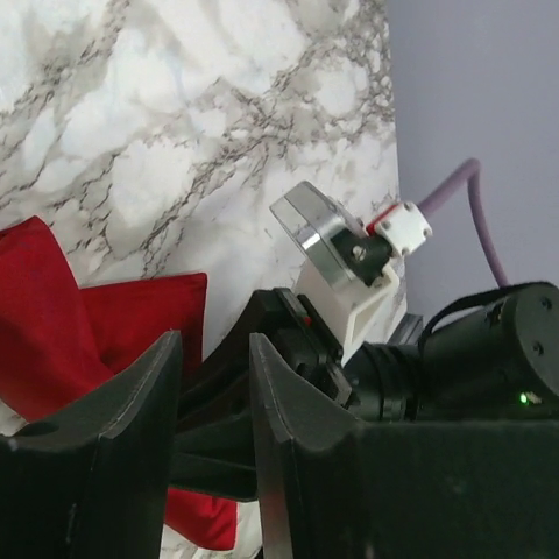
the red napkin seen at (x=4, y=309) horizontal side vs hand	left
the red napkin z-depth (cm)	17
